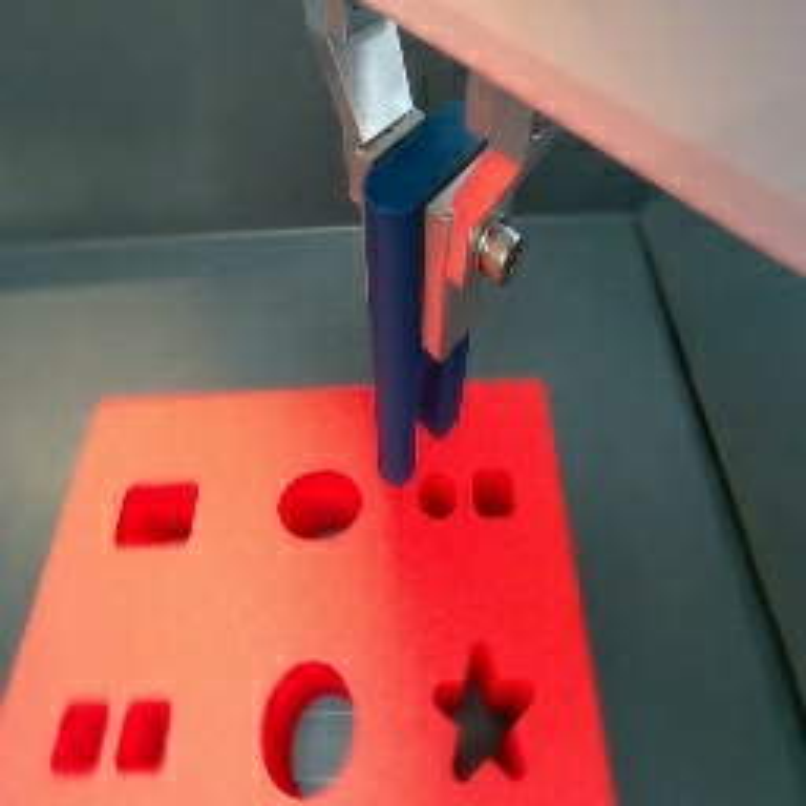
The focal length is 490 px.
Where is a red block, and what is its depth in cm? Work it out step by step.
Position in the image: (218, 568)
Edge pixels: (39, 595), (577, 595)
Size in the image = 577 − 39 = 538 px
True size ≈ 22.7 cm
Distance = focal length × true size / size in the image = 490 × 22.7 / 538 = 20.7 cm
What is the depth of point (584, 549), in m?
0.258
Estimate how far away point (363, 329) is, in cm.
33.0
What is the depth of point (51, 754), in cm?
18.2
